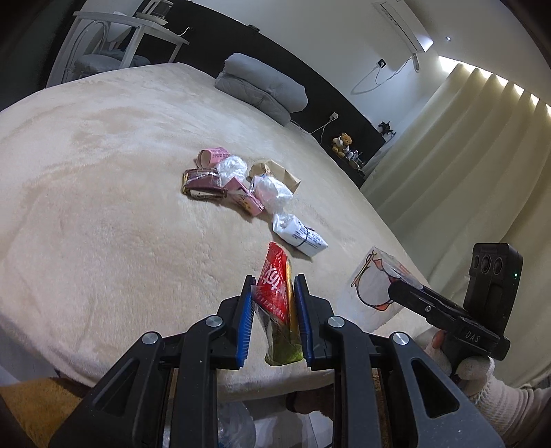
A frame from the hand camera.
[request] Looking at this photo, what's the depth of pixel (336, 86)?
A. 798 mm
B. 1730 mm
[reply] B
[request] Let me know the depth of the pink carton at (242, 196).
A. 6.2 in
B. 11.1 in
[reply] B
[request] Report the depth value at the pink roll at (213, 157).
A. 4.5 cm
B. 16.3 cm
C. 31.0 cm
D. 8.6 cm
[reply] C
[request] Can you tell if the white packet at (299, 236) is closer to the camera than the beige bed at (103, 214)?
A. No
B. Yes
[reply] A
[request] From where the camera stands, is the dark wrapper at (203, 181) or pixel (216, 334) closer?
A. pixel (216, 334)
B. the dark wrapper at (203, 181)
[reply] A
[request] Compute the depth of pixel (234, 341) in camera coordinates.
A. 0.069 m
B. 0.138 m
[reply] A
